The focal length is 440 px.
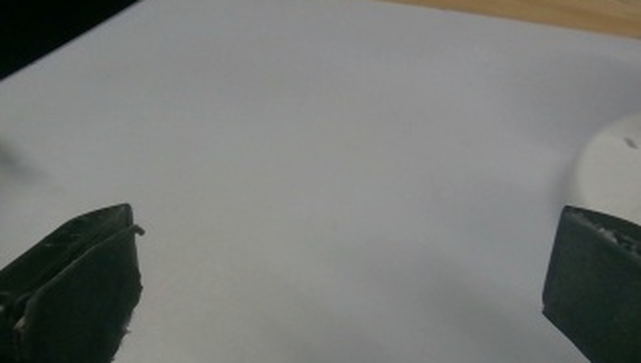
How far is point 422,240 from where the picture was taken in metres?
0.232

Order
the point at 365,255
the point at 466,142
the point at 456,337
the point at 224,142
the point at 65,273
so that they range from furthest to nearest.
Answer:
the point at 224,142 → the point at 466,142 → the point at 365,255 → the point at 456,337 → the point at 65,273

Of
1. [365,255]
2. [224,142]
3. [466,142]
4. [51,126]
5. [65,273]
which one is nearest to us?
[65,273]

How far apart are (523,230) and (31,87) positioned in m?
0.502

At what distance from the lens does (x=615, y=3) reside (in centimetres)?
39.5

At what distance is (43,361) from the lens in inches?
2.25

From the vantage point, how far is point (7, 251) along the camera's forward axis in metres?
0.287

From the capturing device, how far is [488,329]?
193 millimetres

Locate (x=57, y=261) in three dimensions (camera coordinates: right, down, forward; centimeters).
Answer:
(-4.0, 1.2, 6.4)

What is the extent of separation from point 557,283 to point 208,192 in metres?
0.239

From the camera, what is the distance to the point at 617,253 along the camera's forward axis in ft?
0.243

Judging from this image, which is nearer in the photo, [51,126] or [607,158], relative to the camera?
[607,158]

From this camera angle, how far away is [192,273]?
0.803ft

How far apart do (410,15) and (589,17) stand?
0.482ft

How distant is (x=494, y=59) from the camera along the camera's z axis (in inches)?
13.26

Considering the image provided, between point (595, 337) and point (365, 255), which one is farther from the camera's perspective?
point (365, 255)

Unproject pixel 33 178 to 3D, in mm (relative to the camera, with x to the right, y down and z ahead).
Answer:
(-235, -3, 343)

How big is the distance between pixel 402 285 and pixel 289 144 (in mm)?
138

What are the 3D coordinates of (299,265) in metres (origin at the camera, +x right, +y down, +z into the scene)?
(-0.012, 0.046, 0.236)

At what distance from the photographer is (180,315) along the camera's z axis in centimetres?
22.6

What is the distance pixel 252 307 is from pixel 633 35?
35.7 centimetres

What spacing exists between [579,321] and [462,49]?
308 mm

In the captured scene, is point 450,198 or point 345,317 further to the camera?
point 450,198
